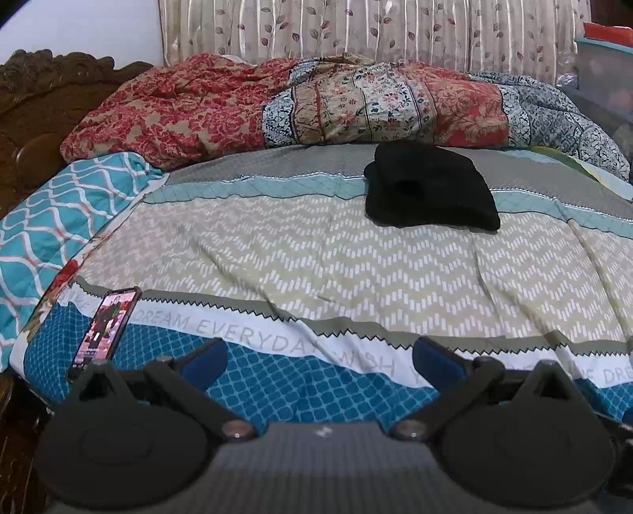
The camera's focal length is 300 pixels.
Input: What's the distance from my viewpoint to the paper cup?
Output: No paper cup in view, so I can't say.
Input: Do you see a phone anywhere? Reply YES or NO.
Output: YES
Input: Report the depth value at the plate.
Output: I can't tell, because I don't see any plate.
